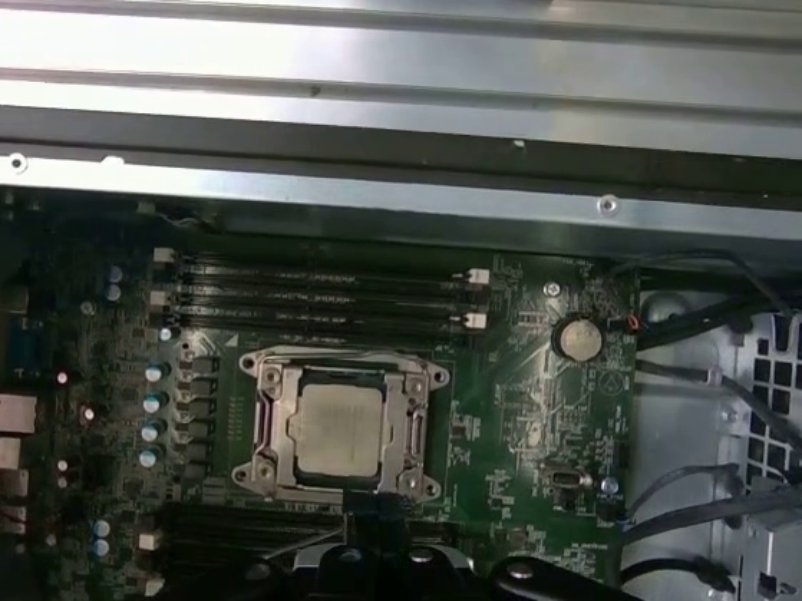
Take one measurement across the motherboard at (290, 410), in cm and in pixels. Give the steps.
Actual size: about 29.6 cm
Opposite edges: (23, 439), (631, 374)
Apparent size = sqrt((631 - 23)^2 + (439 - 374)^2) = 611 px
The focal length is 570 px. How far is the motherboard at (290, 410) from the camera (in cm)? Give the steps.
Depth = focal length * actual size / apparent size = 570 * 29.6 / 611 = 27.6 cm
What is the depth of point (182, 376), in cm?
28.5
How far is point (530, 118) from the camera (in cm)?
30.9
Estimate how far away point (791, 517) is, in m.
0.20
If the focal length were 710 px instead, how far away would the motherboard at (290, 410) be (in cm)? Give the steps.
Depth = focal length * actual size / apparent size = 710 * 29.6 / 611 = 34.4 cm
